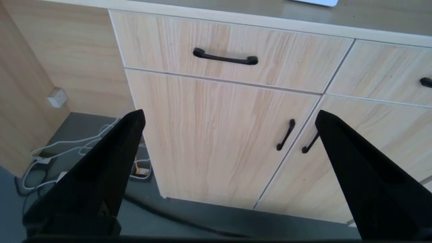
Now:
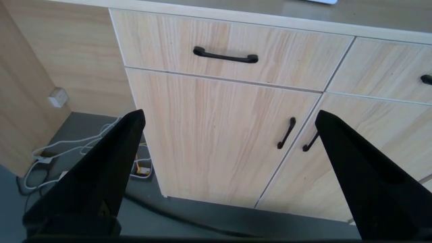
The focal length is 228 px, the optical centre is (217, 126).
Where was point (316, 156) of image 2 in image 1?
[315, 157]
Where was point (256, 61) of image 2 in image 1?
[255, 62]
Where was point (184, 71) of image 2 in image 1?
[184, 72]
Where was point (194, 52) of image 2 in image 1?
[194, 53]
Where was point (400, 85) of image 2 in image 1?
[399, 87]
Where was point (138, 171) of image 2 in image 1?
[137, 172]
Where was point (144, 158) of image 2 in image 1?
[143, 159]
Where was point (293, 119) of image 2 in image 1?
[292, 120]
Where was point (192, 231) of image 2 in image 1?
[191, 232]
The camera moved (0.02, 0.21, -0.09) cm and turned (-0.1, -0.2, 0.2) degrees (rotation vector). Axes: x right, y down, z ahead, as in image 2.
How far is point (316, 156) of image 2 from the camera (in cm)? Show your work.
Match in image 1: (315, 157)
Lens distortion: small
With the camera's turn undone = (315, 157) rotated by (0.1, 0.2, -0.2) degrees = (316, 156)
Shift in x = 316 - 316 = 0 px, too small to triangulate
Depth ≈ 68.8 cm
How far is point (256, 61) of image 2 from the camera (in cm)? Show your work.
Match in image 1: (255, 62)
Lens distortion: small
With the camera's turn undone = (255, 62) rotated by (0.1, 0.2, -0.2) degrees = (256, 61)
Shift in x = 256 - 256 = 0 px, too small to triangulate
Depth ≈ 44.7 cm
